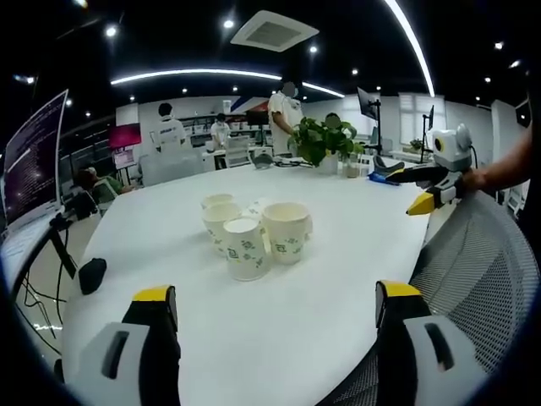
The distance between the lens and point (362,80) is 3.9 m.
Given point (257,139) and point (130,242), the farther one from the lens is point (257,139).
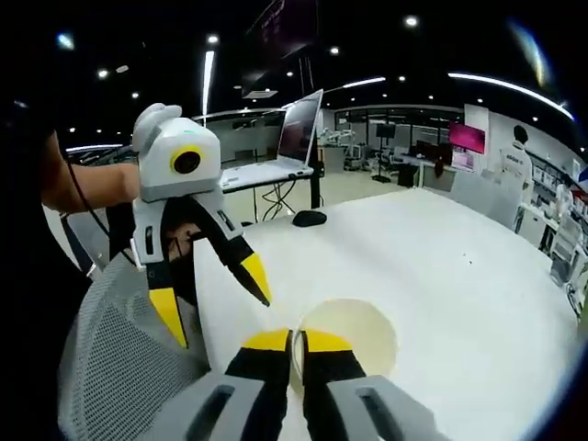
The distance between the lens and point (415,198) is 0.8 m.
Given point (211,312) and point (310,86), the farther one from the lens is point (310,86).
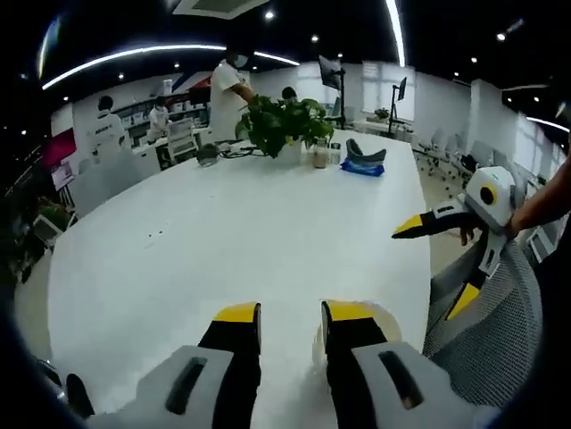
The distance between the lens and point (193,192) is 0.6 m.
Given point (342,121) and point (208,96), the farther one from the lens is point (208,96).
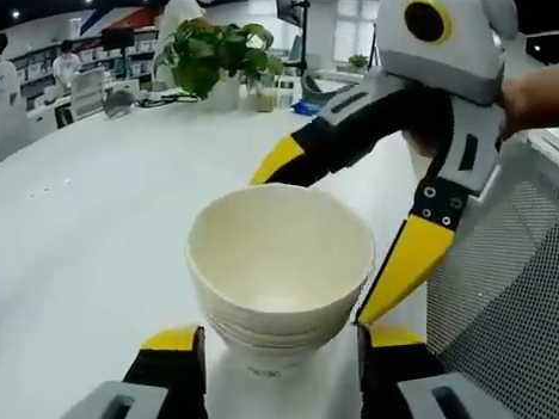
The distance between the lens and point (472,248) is 0.2 m.
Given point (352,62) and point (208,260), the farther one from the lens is point (352,62).
